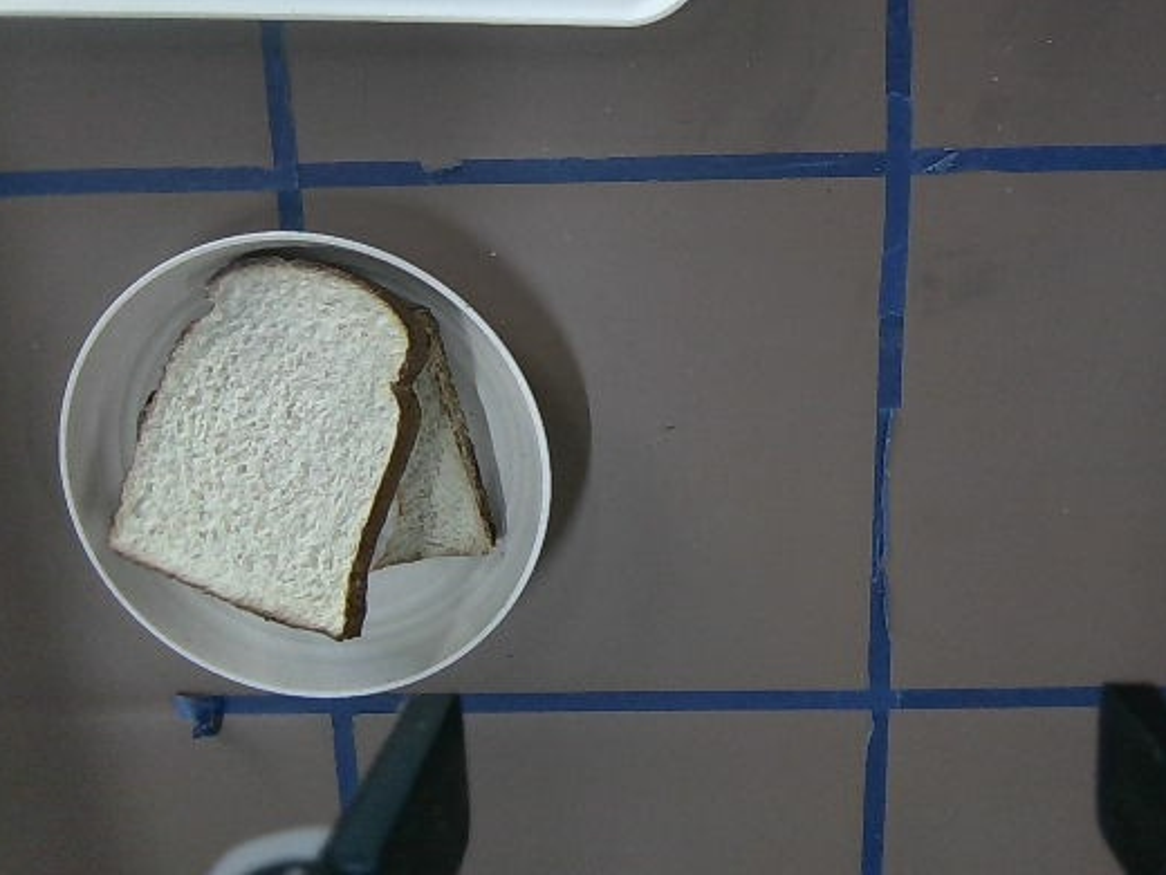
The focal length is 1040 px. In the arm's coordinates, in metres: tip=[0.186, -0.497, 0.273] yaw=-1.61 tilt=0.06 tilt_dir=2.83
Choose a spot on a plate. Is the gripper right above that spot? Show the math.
Plate: pixel (436, 606)
Where the gripper would land: (738, 362)
Error right in the image ≈ -0.131 m
Error up in the image ≈ -0.104 m
Image right, in the arm's axes = (cos(yaw), sin(yaw)) = (cos(-1.61), sin(-1.61)) = (-0.039, -0.999)
Image up, in the arm's axes = (-sin(yaw), cos(yaw)) = (0.999, -0.039)
Move = error right × image right + error up × image up = -0.131 × (-0.039, -0.999) + (-0.104) × (0.999, -0.039) = (-0.099, 0.135) m
Target = tip + move = (0.186, -0.497) + (-0.099, 0.135) = (0.087, -0.362) m
Length of the move = √((-0.099)² + 0.135²) = 0.167 m
Lined up (within 0.02 m)? 0.167 ≥ 0.02, so no
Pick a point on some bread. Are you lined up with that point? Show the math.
Bread: pixel (281, 413)
Where the gripper would land: (738, 362)
Error right in the image ≈ -0.177 m
Error up in the image ≈ -0.010 m
Image right, in the arm's axes = (cos(yaw), sin(yaw)) = (cos(-1.61), sin(-1.61)) = (-0.039, -0.999)
Image up, in the arm's axes = (-sin(yaw), cos(yaw)) = (0.999, -0.039)
Move = error right × image right + error up × image up = -0.177 × (-0.039, -0.999) + (-0.010) × (0.999, -0.039) = (-0.003, 0.177) m
Target = tip + move = (0.186, -0.497) + (-0.003, 0.177) = (0.183, -0.320) m
Length of the move = √((-0.003)² + 0.177²) = 0.177 m
Lined up (within 0.02 m)? 0.177 ≥ 0.02, so no
